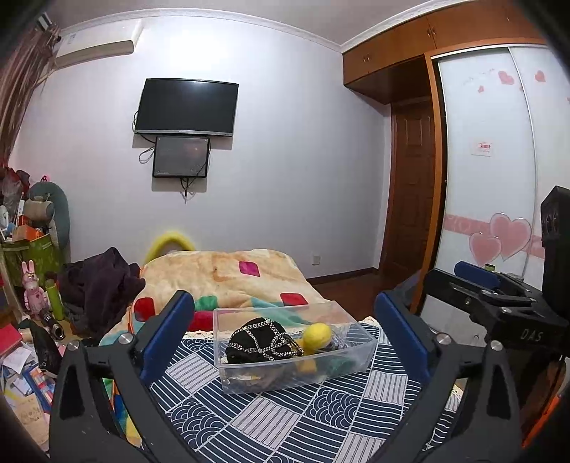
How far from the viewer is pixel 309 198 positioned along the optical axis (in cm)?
189.2

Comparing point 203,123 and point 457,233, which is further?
point 203,123

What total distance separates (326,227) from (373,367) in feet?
5.746

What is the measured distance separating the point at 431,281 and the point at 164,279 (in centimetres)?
82.6

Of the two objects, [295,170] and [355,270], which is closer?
[295,170]

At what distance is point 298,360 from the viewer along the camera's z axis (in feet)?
0.871

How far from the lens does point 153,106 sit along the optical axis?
3.713 feet

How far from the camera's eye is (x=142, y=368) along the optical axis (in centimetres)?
5.6

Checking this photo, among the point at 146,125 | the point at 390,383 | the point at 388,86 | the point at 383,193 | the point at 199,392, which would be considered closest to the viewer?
the point at 199,392

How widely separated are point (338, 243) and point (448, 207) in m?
1.195

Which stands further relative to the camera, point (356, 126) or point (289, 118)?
point (356, 126)

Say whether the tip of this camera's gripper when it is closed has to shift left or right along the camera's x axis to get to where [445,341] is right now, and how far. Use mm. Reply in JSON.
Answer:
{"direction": "right", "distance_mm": 65}

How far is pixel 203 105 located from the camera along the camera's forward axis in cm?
128.7

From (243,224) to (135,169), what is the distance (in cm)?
93.8

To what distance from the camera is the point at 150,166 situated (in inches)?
50.54

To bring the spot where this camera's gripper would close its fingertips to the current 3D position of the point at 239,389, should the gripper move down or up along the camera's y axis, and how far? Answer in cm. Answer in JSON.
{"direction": "down", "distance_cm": 19.8}

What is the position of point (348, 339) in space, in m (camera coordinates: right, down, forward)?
(0.122, 0.211, 0.376)

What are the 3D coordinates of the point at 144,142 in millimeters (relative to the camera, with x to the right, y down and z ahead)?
(-995, -617, 1222)

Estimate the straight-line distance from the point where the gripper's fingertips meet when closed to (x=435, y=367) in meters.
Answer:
0.095

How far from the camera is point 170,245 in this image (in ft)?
4.736

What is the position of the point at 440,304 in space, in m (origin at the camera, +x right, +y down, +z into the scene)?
(1.004, 0.483, 1.108)

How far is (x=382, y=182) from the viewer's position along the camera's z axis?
227.6 cm

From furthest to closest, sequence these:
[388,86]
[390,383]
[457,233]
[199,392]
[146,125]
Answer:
[388,86] > [146,125] > [457,233] > [390,383] > [199,392]

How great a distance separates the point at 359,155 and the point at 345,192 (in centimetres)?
42.3

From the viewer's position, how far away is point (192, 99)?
1244mm

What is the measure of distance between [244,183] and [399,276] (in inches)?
71.57

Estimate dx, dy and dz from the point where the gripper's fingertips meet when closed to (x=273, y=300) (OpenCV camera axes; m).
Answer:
(-0.041, 0.200, 0.585)
